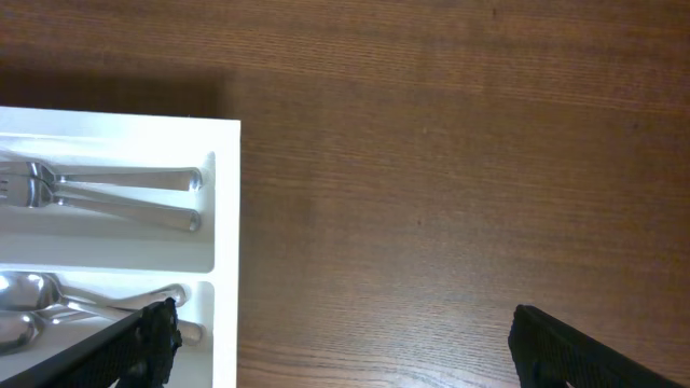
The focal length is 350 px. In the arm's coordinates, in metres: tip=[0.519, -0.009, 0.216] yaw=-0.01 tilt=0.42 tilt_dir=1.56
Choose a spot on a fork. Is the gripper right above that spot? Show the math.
Fork: at (25, 192)
Where the gripper would land: (343, 231)
Error right in the image ≈ -0.272 m
Error up in the image ≈ 0.032 m
Image right, in the arm's axes = (cos(yaw), sin(yaw)) = (cos(-0.01), sin(-0.01)) = (1.000, -0.010)
Image up, in the arm's axes = (-sin(yaw), cos(yaw)) = (0.010, 1.000)
Move = error right × image right + error up × image up = -0.272 × (1.000, -0.010) + 0.032 × (0.010, 1.000) = (-0.272, 0.035) m
New position = tip + move = (0.519, -0.009) + (-0.272, 0.035) = (0.247, 0.026) m
Length of the move = √((-0.272)² + 0.035²) = 0.274 m
Lined up (within 0.02 m)? 0.274 ≥ 0.02, so no
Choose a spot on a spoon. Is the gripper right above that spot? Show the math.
Spoon: at (19, 324)
Where the gripper would land: (343, 231)
Error right in the image ≈ -0.280 m
Error up in the image ≈ -0.083 m
Image right, in the arm's axes = (cos(yaw), sin(yaw)) = (cos(-0.01), sin(-0.01)) = (1.000, -0.010)
Image up, in the arm's axes = (-sin(yaw), cos(yaw)) = (0.010, 1.000)
Move = error right × image right + error up × image up = -0.280 × (1.000, -0.010) + (-0.083) × (0.010, 1.000) = (-0.281, -0.080) m
New position = tip + move = (0.519, -0.009) + (-0.281, -0.080) = (0.238, -0.089) m
Length of the move = √((-0.281)² + (-0.080)²) = 0.292 m
Lined up (within 0.02 m)? 0.292 ≥ 0.02, so no
